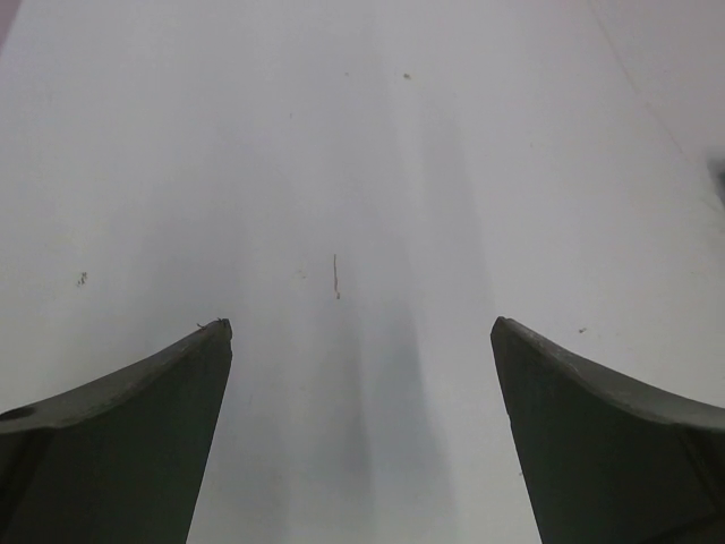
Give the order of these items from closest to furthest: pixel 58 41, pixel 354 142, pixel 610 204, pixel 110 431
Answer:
pixel 110 431 < pixel 610 204 < pixel 354 142 < pixel 58 41

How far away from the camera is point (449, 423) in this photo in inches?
7.68

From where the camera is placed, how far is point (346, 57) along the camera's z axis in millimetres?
295

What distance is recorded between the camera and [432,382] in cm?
20.3

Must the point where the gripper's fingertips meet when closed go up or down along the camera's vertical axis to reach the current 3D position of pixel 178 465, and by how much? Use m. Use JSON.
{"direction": "down", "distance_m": 0.030}

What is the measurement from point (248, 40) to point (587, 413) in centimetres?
32.4

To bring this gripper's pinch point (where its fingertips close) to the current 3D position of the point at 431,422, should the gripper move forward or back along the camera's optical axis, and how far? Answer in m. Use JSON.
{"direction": "forward", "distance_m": 0.046}

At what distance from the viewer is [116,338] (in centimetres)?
22.3

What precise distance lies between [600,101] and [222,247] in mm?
240

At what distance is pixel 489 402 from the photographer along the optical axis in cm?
19.7

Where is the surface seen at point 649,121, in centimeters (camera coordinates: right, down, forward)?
(16.5, -9.2, 25.5)

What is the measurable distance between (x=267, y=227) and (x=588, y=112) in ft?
0.66

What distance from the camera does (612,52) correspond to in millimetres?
280

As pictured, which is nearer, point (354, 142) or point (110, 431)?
point (110, 431)

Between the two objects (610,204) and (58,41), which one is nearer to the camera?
(610,204)

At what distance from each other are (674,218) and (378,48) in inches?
8.24

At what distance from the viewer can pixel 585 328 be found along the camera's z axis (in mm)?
208

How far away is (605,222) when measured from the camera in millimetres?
230

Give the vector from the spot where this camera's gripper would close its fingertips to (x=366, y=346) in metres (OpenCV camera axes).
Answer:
(0.001, 0.015, 0.063)

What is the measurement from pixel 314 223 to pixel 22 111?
9.14 inches

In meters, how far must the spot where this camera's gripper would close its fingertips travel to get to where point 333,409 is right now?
0.07

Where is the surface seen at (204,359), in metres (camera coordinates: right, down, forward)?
(-0.048, 0.024, 0.129)

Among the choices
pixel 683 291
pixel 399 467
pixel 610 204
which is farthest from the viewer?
pixel 610 204

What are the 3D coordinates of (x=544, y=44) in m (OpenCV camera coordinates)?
(0.116, -0.154, 0.288)

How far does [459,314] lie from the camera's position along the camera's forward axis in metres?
0.21

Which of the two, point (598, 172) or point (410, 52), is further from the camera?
point (410, 52)

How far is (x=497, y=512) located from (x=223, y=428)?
12.5cm
